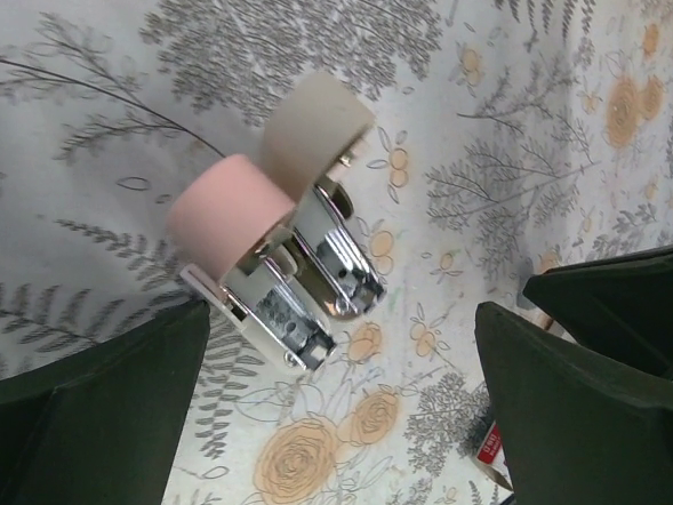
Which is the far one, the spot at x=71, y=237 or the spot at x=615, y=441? spot at x=71, y=237
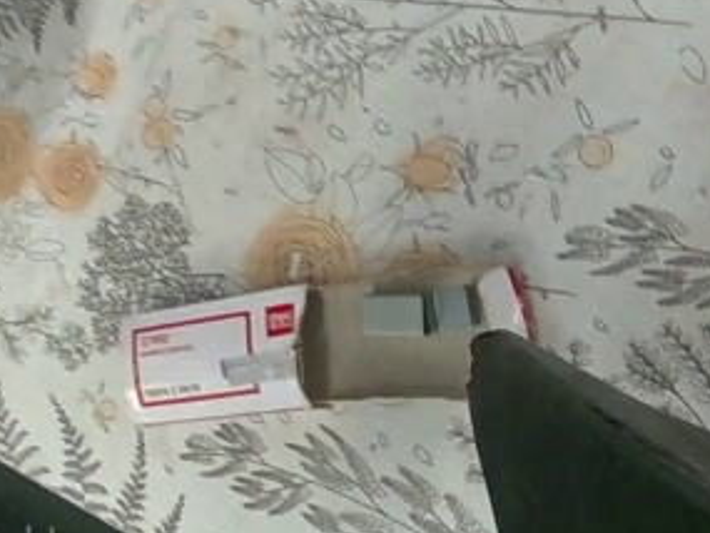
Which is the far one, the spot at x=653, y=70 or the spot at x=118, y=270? spot at x=118, y=270
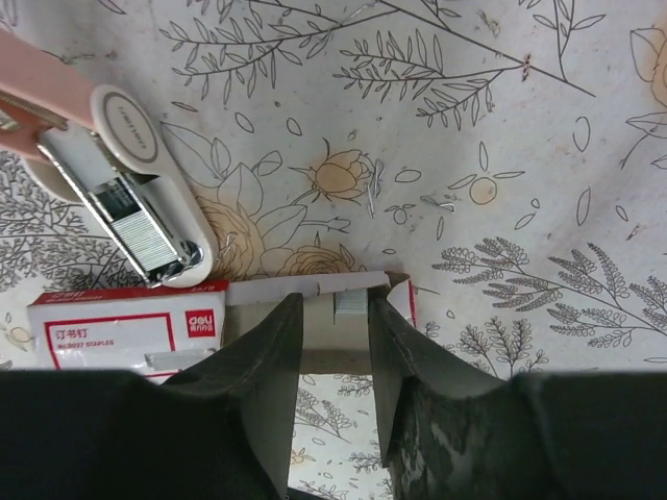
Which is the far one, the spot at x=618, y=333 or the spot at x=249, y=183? spot at x=618, y=333
